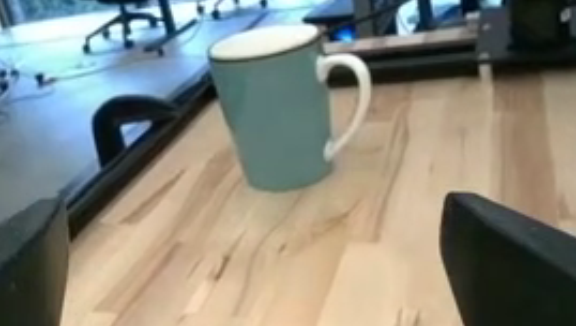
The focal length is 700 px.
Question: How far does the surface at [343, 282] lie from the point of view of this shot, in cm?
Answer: 44.4cm.

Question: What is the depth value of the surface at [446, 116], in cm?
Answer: 65.4cm.

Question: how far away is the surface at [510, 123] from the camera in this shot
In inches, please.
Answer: 24.5in.

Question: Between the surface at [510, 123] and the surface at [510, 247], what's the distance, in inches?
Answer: 21.8in.

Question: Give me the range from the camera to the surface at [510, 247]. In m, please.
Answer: 0.092m.

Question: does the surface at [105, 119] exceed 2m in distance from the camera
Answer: No.

